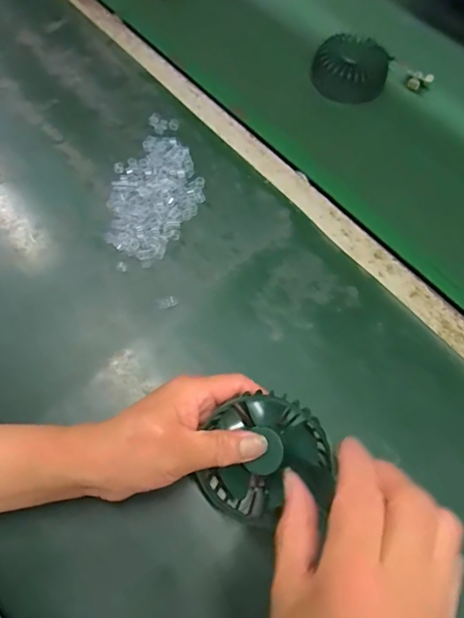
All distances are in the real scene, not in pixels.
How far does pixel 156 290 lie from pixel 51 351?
10.7 centimetres

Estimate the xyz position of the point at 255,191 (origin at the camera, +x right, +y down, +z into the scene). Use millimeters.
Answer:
(24, -119, 461)

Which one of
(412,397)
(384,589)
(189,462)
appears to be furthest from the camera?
(412,397)

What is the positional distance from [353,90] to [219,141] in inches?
7.00

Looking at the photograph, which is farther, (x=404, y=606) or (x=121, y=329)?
(x=121, y=329)

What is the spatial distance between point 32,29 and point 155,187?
28.6cm

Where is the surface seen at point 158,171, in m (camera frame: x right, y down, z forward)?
(-0.075, -0.140, 0.463)

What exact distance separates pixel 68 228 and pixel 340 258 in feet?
0.866

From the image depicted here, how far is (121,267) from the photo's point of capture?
1.379 ft

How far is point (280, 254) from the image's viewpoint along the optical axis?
0.437 meters

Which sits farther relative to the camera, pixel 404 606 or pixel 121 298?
pixel 121 298

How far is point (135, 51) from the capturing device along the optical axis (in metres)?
0.534

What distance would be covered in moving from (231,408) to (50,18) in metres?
0.535

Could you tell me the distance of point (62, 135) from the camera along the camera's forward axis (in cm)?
48.6

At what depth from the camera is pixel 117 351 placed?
39.6 cm

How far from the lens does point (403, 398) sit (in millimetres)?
384

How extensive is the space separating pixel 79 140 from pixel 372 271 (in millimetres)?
334

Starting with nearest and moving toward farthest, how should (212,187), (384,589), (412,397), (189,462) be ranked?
(384,589)
(189,462)
(412,397)
(212,187)

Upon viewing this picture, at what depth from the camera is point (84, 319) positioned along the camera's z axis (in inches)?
16.09

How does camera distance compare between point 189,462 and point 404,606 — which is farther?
point 189,462

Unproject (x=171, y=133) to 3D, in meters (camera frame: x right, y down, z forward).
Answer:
(-0.064, -0.189, 0.486)

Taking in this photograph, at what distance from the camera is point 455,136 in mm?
560

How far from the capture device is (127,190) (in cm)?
45.2
